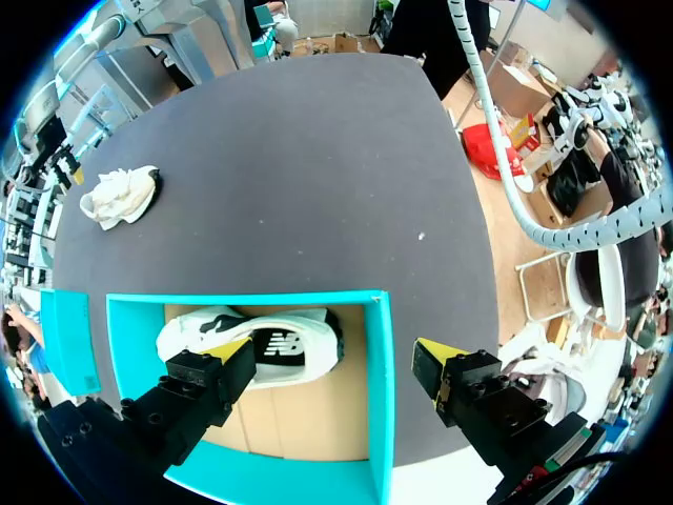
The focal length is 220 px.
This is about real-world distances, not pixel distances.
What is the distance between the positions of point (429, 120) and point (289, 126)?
0.956 ft

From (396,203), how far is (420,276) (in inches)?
4.75

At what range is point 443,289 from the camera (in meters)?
0.315

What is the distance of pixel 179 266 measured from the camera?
1.095ft

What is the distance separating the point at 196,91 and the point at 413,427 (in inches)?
38.56

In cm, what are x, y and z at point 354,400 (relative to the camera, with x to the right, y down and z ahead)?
(3.0, 21.5, 28.5)

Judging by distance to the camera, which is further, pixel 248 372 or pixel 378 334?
pixel 378 334

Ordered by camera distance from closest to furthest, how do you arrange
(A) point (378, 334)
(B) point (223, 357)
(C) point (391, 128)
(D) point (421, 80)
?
(B) point (223, 357) < (A) point (378, 334) < (C) point (391, 128) < (D) point (421, 80)

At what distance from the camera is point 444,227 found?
332 millimetres

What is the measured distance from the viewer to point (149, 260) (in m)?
0.339

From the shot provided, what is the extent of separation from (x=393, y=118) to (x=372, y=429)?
54.9 cm

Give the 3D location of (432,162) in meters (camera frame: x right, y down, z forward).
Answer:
(0.180, -0.175, 0.355)

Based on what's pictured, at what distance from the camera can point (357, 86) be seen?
39.8 cm

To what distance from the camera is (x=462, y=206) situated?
1.111 feet

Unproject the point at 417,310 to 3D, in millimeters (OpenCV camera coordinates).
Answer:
(124, 79, 310)

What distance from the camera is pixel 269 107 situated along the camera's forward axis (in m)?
0.393

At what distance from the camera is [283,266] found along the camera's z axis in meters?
0.328

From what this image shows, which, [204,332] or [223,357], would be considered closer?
[223,357]

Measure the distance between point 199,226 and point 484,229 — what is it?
511 millimetres

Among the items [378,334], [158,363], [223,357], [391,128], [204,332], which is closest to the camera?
[223,357]

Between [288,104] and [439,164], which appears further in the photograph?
[288,104]

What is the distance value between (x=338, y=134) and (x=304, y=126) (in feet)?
0.228

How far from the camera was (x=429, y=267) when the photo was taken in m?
0.321
